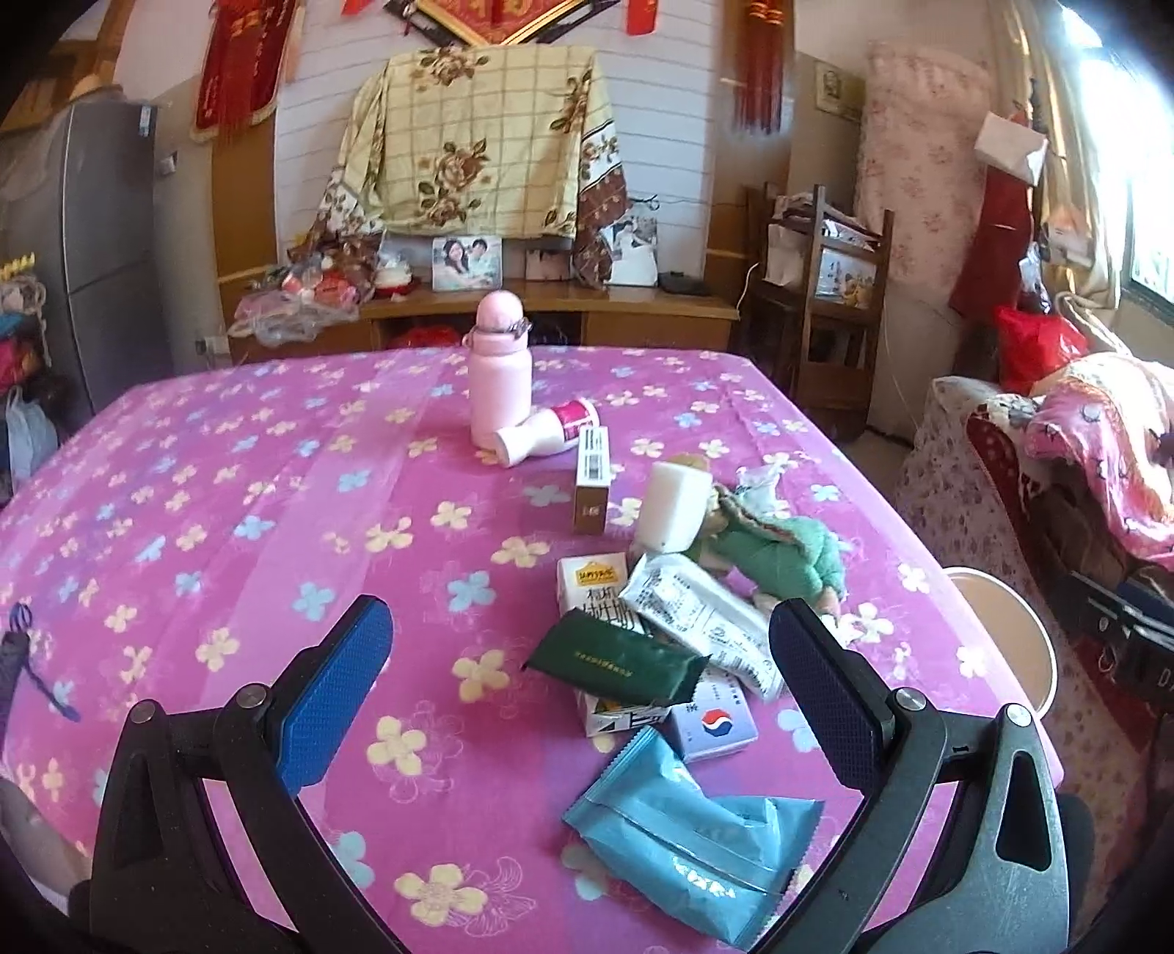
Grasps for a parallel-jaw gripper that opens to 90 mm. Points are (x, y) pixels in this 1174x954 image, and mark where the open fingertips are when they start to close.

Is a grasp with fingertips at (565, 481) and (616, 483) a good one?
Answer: Yes

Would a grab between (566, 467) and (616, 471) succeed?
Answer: Yes

